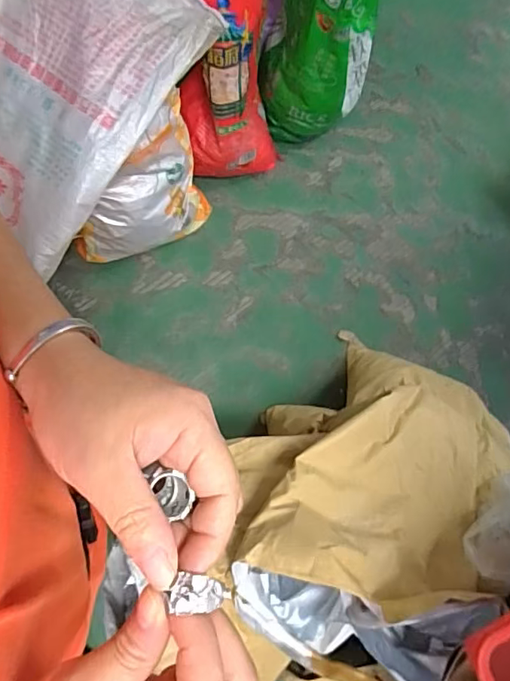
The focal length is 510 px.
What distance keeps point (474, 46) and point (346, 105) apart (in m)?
0.610

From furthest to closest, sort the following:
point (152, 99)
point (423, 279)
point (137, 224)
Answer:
point (423, 279), point (137, 224), point (152, 99)

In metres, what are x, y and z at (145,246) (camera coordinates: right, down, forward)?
(-0.280, -0.241, 1.280)

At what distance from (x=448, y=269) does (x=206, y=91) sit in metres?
0.798

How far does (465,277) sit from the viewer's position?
1442mm

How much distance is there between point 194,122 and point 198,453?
120.0 cm

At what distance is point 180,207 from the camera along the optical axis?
1.269m

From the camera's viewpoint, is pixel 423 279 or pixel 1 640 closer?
pixel 1 640

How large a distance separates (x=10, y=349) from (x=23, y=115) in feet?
3.161

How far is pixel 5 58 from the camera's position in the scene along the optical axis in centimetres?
99.7

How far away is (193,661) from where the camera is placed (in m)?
0.194

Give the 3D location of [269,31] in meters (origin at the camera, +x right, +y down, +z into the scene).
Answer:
(0.032, -0.813, 1.331)

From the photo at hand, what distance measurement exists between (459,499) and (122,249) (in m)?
0.912

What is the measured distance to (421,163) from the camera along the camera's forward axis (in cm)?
152.7

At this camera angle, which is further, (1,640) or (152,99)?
(152,99)

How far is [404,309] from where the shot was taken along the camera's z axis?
1405mm

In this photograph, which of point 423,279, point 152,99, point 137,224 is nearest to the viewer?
point 152,99

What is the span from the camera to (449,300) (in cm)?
142.2

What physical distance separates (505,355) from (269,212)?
74.3cm

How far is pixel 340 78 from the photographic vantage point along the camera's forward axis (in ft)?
3.835

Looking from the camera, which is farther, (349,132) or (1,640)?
(349,132)

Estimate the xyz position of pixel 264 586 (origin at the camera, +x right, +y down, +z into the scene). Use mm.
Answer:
(10, 335, 714)

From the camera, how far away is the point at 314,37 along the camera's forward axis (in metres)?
1.084
